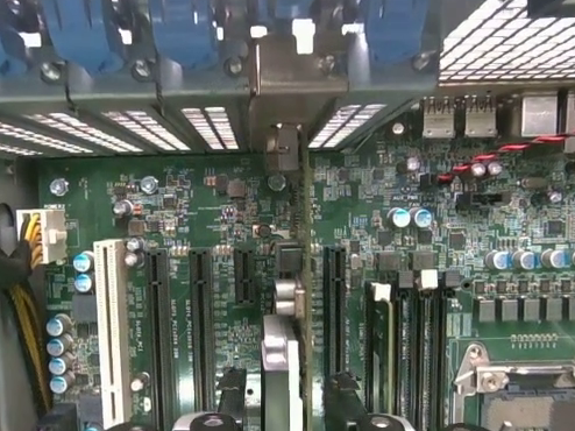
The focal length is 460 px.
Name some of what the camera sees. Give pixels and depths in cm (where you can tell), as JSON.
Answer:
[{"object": "open processor socket", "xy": [533, 397], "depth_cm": 21.9}, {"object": "silver bracket", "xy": [284, 78], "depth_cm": 10.4}, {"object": "gpu", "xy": [282, 428]}]

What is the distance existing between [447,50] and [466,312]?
4.96 inches

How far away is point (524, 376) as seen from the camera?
0.718 ft

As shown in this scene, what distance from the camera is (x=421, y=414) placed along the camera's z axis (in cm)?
21.7

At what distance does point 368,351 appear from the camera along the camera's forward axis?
21.5 centimetres

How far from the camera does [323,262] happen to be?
8.46 inches

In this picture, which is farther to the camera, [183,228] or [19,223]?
[183,228]

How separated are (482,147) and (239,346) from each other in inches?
5.72

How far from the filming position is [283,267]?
0.15m

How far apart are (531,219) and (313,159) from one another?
0.11m

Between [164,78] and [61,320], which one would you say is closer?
[164,78]

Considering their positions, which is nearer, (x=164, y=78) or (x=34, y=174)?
(x=164, y=78)

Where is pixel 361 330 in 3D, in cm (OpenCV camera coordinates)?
(3.5, 5.4, 21.6)

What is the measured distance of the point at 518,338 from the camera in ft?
0.72

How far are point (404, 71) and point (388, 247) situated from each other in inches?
4.83

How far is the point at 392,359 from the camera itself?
0.697 feet

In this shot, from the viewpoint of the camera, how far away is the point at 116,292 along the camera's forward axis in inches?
7.86

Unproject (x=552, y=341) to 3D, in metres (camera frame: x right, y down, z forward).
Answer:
(0.126, 0.060, 0.221)
